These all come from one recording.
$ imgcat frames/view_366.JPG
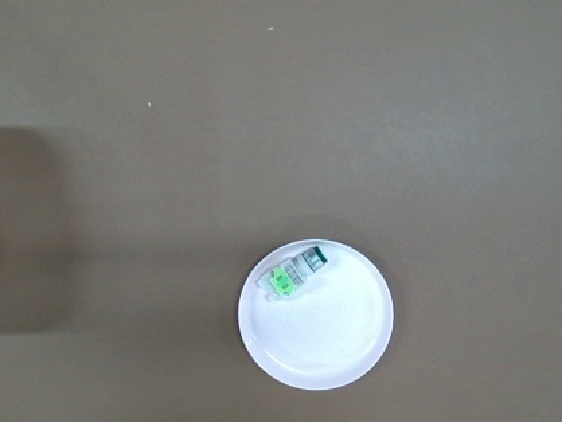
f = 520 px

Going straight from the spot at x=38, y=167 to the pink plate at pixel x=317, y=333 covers 40.0cm.
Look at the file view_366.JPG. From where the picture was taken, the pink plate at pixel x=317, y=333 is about 62.7cm away.
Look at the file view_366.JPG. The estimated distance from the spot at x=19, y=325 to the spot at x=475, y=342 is 57.4cm.
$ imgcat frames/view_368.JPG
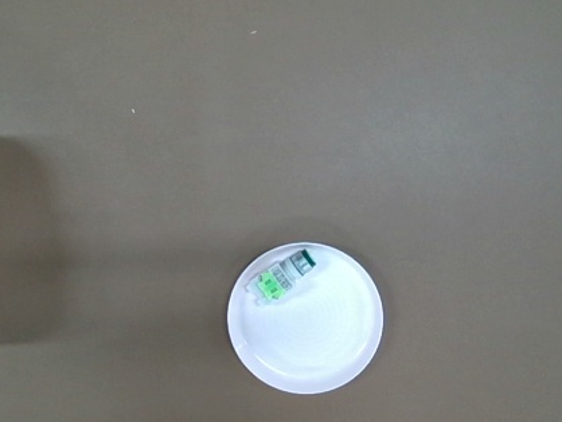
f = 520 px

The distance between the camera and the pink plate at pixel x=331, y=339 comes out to 62.2cm.
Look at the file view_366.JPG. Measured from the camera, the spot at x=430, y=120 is 60.5cm away.
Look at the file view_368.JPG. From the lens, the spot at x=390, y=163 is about 60.9cm away.
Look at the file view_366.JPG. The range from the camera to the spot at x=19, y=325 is 66.4cm.
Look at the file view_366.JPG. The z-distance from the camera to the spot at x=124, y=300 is 65.0cm.
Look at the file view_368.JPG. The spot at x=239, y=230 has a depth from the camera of 62.8cm.
